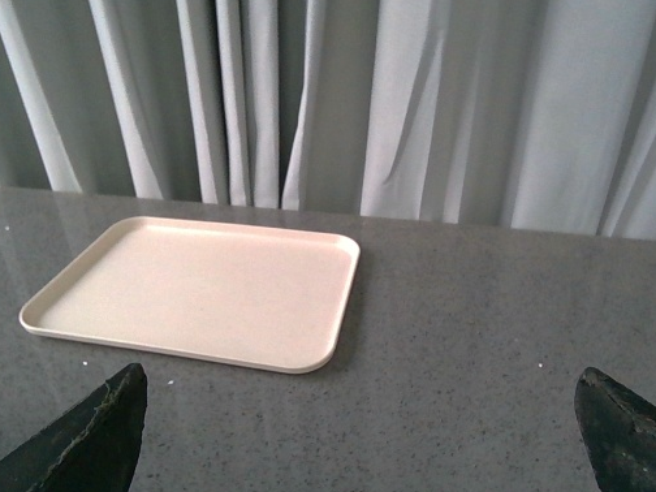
**Question:** How far from the camera would you say the spot at x=611, y=405 is? Use millimetres.
**Answer:** 88mm

**Question:** What depth would a depth sensor at the camera report for the spot at x=506, y=388? Use millimetres.
**Answer:** 417mm

**Question:** depth of the spot at x=4, y=228
Use millimetres.
**Answer:** 651mm

**Question:** How far does the camera sit from the spot at x=509, y=486? Use millimetres.
**Answer:** 341mm

**Question:** dist the spot at x=611, y=405 to the spot at x=4, y=228? Use millimetres.
**Answer:** 729mm

